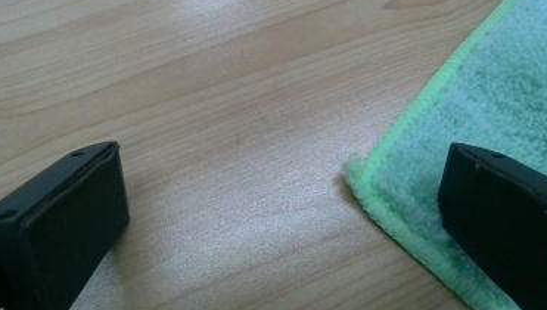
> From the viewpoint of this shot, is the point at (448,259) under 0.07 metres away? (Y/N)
N.
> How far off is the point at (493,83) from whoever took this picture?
The point at (493,83) appears at a camera distance of 0.106 metres.
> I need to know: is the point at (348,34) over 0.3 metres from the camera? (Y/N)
N.
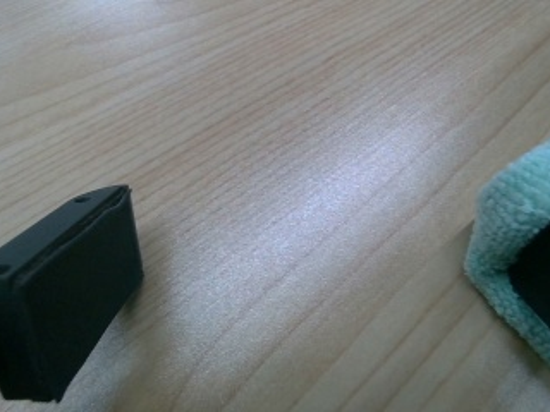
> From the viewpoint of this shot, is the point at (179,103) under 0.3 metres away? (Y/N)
Y.
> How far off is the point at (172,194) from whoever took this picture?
The point at (172,194) appears at a camera distance of 0.105 metres.
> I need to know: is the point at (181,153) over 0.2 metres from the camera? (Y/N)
N.
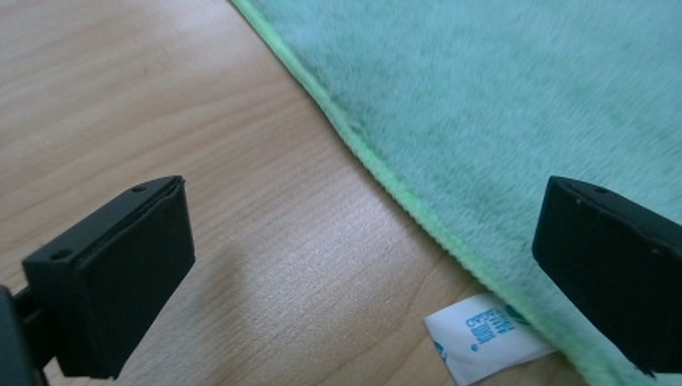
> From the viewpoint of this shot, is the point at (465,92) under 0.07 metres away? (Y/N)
N.
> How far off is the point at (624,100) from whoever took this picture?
The point at (624,100) appears at a camera distance of 0.142 metres.
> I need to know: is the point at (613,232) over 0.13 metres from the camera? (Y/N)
N.
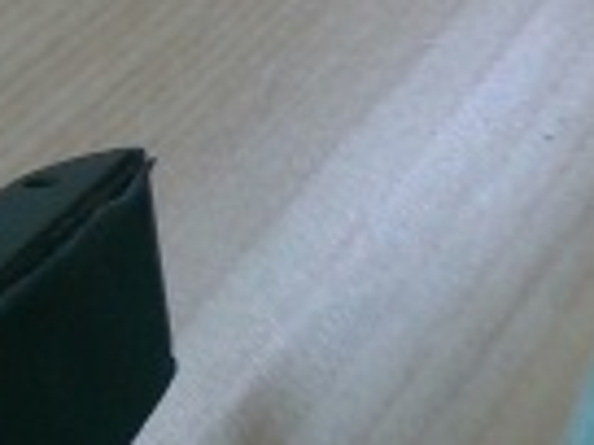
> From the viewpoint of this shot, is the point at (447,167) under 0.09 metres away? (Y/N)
N.
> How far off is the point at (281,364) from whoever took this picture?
The point at (281,364) appears at a camera distance of 0.137 metres.
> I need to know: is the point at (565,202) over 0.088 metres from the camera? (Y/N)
Y.
